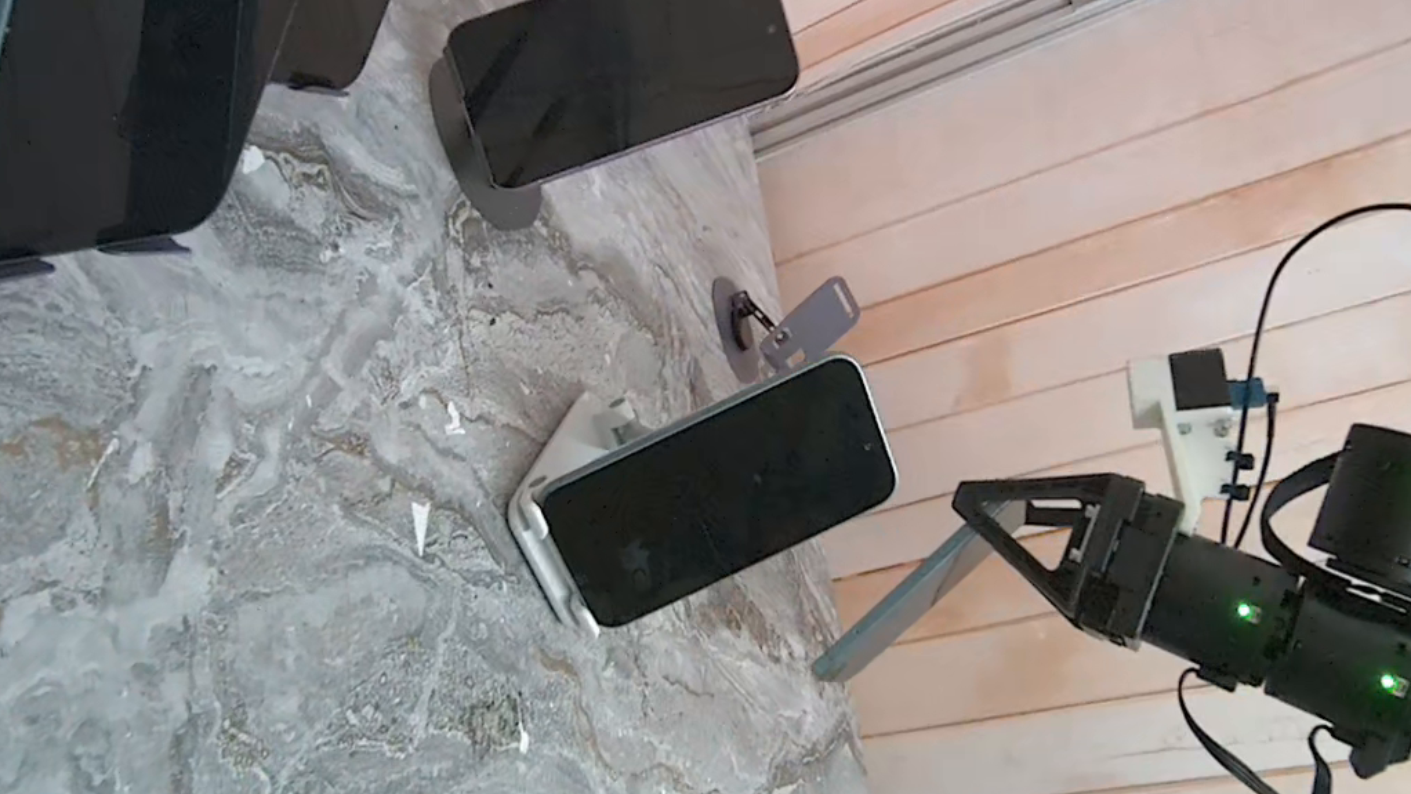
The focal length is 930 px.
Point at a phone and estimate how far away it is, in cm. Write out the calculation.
Pixel: (769, 467)
Edge pixels: (565, 563), (879, 417)
Apparent span = √((879 - 565)² + (563 - 417)²) = 346 px
Real span ≈ 14.6 cm
Distance = focal length · real span / apparent span = 930 · 14.6 / 346 = 39.2 cm
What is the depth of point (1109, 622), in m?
0.437
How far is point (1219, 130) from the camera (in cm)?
83.4
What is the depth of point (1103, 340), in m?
0.846
